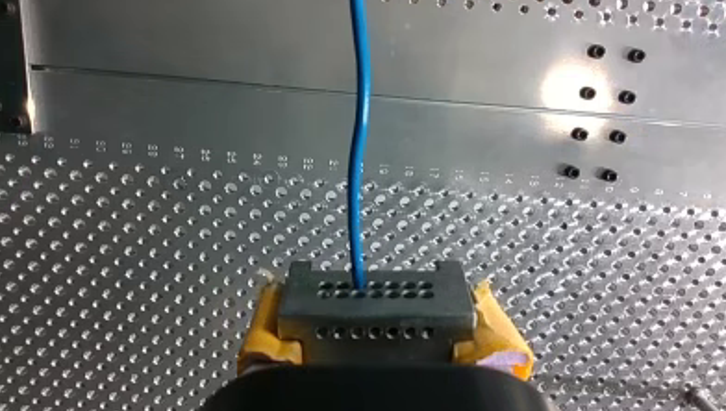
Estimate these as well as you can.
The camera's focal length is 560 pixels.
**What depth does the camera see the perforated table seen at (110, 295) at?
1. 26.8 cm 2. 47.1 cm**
2

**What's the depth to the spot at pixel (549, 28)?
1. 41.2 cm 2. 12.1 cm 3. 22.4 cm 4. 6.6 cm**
1

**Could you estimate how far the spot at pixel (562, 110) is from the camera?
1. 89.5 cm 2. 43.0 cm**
2

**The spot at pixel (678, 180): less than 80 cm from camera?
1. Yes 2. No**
1

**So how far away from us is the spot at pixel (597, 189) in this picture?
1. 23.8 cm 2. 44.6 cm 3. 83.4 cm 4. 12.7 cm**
2

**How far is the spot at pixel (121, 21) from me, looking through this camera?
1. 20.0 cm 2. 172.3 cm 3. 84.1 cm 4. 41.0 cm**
4

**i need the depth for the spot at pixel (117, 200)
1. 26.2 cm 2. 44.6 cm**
2

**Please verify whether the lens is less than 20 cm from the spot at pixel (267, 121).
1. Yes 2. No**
2

